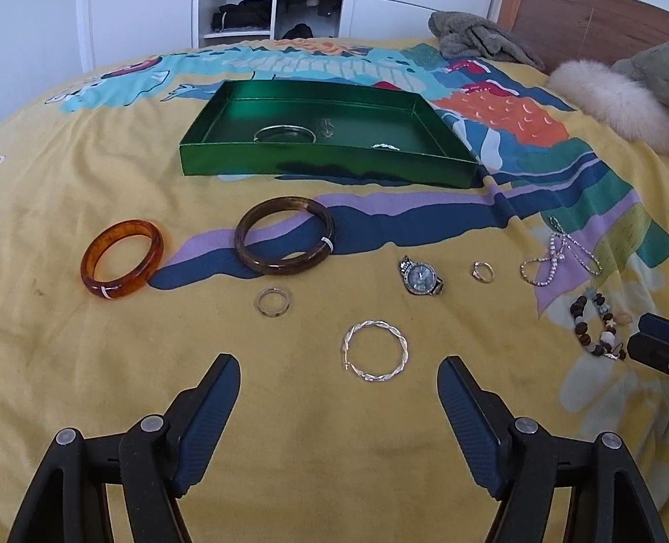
**Question:** How far from the camera would you say the green tray @ <321, 163> is (m)?
**Answer:** 0.294 meters

**Question:** Which would the camera see as farther away: the watch @ <420, 276> or pixel <593, 211>?
**Answer:** pixel <593, 211>

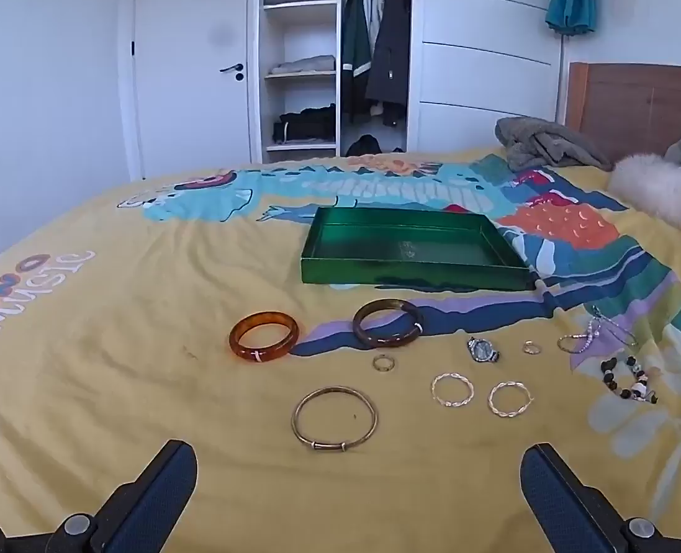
**Question:** How far from the camera would you say pixel <175, 72> is (m)?
**Answer:** 2.109 meters

**Question:** Which would the camera see as farther away: the yellow bedspread @ <71, 436> or the shallow green tray @ <414, 246>?
**Answer:** the shallow green tray

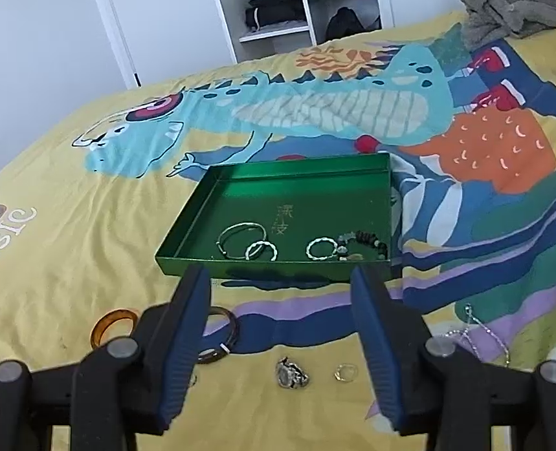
**Question:** How far from the camera would you say the green tray @ <216, 210> is (m)?
**Answer:** 0.620 meters

**Question:** Which would the camera see as farther away: the grey cloth @ <514, 3> or pixel <173, 24>?
**Answer:** pixel <173, 24>

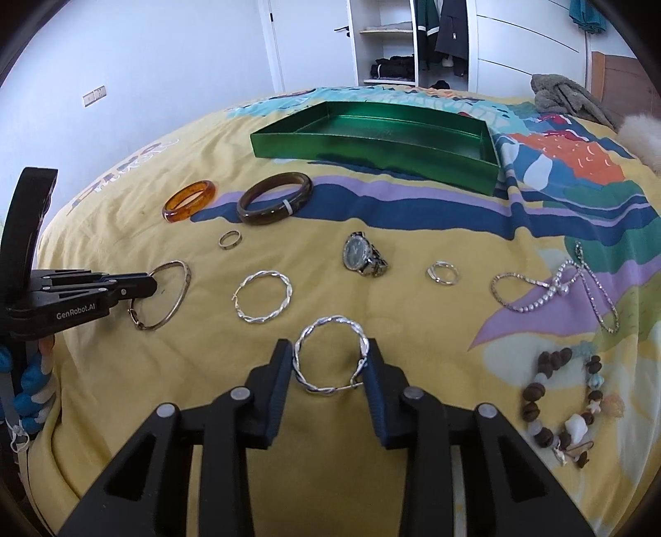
**Question:** How far from the camera would you say pixel <407, 79> is (m)?
**Answer:** 1.204 meters

**Question:** Which would the camera see as farther away: pixel <253, 163> or the watch @ <364, 256>?
**Answer:** pixel <253, 163>

